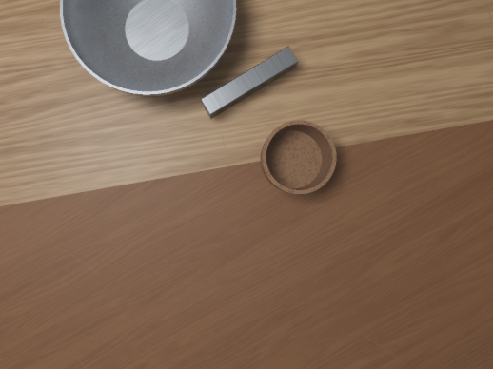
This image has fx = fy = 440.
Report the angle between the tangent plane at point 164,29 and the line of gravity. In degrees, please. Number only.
90
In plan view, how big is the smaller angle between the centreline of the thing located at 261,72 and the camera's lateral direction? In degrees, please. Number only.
31
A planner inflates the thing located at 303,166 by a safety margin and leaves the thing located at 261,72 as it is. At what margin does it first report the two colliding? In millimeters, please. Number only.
41
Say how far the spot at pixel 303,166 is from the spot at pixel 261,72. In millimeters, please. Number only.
94
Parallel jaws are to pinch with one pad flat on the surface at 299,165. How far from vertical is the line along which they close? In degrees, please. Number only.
0
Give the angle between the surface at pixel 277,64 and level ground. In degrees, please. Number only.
0
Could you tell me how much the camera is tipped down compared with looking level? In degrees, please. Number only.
87
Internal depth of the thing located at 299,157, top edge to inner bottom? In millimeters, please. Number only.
34
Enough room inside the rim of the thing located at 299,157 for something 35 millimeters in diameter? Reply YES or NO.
YES
